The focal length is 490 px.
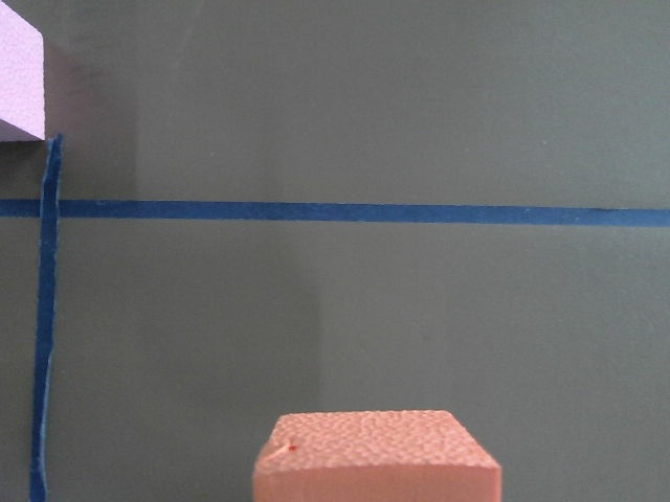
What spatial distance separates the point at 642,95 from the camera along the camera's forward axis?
27.4 centimetres

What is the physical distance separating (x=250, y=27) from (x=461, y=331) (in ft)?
0.674

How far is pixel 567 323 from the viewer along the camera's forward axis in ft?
0.865

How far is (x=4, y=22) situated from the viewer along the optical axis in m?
0.237

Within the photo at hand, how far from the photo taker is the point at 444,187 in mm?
269

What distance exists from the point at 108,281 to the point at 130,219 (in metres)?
0.036

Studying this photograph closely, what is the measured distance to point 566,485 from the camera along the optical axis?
25.8cm

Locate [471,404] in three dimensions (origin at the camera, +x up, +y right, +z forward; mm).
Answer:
(-81, 73, 260)

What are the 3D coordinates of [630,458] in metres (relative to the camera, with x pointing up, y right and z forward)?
(-0.111, 0.159, 0.260)

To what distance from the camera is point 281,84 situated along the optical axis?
0.891ft

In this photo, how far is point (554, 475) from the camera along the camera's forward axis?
25.8 cm

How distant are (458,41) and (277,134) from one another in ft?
0.377

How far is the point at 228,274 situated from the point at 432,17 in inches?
7.28

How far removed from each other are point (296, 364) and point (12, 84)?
202 mm

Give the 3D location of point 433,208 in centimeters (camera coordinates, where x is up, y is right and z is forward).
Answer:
(2.5, 5.4, 26.8)

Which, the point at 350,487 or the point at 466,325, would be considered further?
the point at 466,325

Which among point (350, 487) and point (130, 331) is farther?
point (130, 331)

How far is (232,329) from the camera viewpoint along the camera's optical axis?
26.1 centimetres

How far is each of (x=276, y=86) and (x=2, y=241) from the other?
17.2cm

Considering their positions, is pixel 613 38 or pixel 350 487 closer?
pixel 350 487

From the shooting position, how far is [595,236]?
26.8cm
